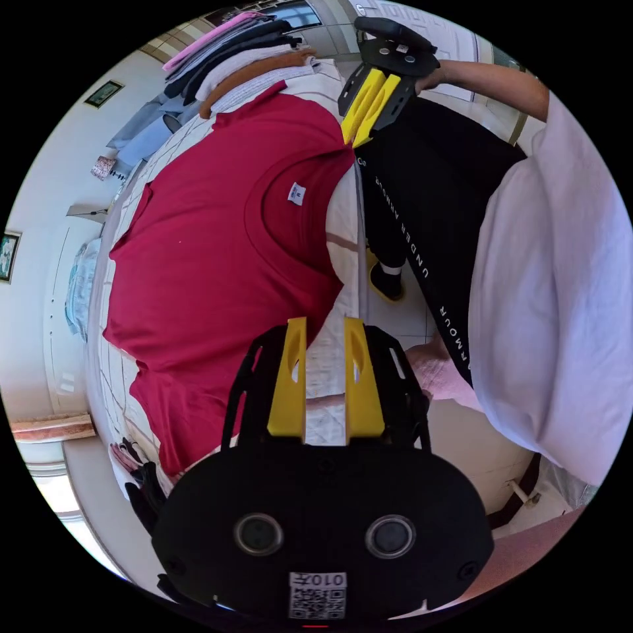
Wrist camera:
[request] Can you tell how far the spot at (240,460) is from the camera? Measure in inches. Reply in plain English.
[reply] The camera is separated from the spot at (240,460) by 1.8 inches.
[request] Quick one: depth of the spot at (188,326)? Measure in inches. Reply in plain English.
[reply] The picture puts the spot at (188,326) at a depth of 7.3 inches.
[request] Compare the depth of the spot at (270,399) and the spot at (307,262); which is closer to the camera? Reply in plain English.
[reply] Comparing how far the spot at (270,399) and the spot at (307,262) are from the camera, the nearer is the spot at (270,399).
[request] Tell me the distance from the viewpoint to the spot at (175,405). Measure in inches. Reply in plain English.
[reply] The camera sees the spot at (175,405) at a depth of 7.2 inches.
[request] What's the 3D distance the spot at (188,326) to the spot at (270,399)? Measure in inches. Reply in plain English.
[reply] From the spot at (188,326) to the spot at (270,399) it is 7.0 inches.
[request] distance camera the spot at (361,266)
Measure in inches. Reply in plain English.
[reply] The picture puts the spot at (361,266) at a depth of 8.6 inches.
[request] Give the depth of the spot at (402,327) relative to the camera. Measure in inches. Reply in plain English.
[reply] The camera depth at the spot at (402,327) is 25.9 inches.
